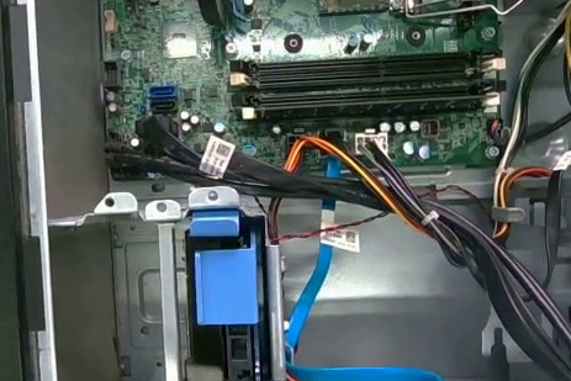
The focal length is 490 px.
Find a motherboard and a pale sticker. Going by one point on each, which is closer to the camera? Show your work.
Motherboard: pixel (259, 30), depth ≈ 30.7 cm
Pale sticker: pixel (218, 153), depth ≈ 23.9 cm
Comparison: 23.9 < 30.7
Answer: pale sticker
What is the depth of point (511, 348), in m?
0.264
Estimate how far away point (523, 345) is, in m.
0.203
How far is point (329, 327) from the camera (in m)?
0.329
